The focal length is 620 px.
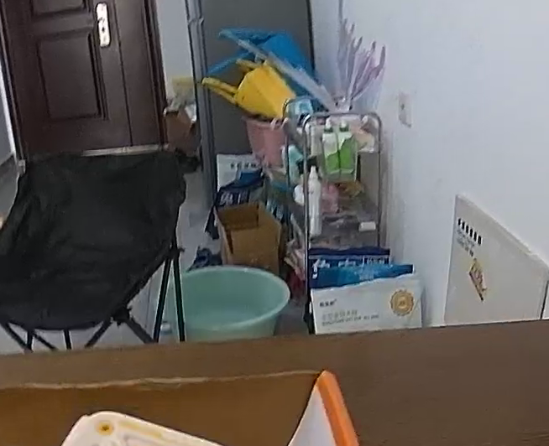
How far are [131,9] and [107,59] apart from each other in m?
0.41

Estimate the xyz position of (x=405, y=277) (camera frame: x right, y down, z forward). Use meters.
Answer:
(0.348, 0.132, 1.624)

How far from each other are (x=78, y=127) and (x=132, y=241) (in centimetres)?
323.8

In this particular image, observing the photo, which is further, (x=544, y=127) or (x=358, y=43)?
(x=358, y=43)

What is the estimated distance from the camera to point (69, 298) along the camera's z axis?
1385mm

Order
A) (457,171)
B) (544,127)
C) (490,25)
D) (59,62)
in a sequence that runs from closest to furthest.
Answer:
1. (544,127)
2. (490,25)
3. (457,171)
4. (59,62)

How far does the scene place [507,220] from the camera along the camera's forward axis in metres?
1.19

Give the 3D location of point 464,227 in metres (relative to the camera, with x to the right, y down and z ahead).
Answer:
(0.427, -0.003, 1.359)

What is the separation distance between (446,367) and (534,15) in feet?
2.66

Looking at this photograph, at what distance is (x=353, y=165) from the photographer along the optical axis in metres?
1.81

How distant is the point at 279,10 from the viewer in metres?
2.79

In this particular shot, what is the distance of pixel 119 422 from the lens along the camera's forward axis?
0.422 ft

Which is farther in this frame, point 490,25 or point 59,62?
point 59,62

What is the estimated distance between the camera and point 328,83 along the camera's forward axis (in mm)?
2569

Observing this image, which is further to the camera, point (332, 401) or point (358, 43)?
point (358, 43)

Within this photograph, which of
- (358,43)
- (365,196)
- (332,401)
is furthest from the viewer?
(358,43)

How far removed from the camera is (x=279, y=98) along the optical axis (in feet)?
8.12

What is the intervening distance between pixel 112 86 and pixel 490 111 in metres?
3.65

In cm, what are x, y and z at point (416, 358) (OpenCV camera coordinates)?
(11.1, 9.8, 46.3)

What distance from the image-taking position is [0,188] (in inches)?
146.76

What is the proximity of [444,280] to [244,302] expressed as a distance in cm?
65.8

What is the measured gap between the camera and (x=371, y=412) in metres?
0.40

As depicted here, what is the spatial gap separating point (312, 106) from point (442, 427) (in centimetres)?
189.8
